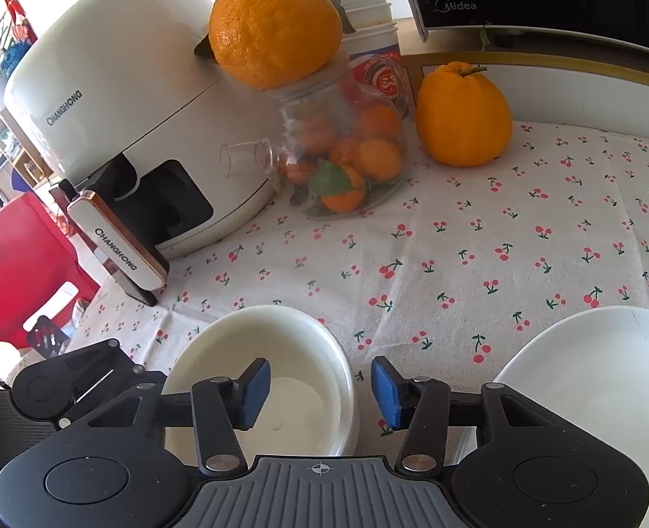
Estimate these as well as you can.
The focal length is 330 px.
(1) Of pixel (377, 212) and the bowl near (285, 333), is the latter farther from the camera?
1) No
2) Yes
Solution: 1) No
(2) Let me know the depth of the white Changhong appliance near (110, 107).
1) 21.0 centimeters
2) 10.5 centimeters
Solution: 1) 21.0 centimeters
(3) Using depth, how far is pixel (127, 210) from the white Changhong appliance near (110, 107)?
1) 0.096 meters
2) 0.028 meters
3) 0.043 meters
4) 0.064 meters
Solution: 1) 0.096 meters
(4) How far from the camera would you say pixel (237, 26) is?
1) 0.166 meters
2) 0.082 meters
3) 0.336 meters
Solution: 1) 0.166 meters
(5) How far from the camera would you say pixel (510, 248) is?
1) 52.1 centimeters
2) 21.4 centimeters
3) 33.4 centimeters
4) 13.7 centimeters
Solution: 2) 21.4 centimeters
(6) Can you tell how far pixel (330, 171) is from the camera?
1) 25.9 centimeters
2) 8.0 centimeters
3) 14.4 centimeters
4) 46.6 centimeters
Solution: 1) 25.9 centimeters
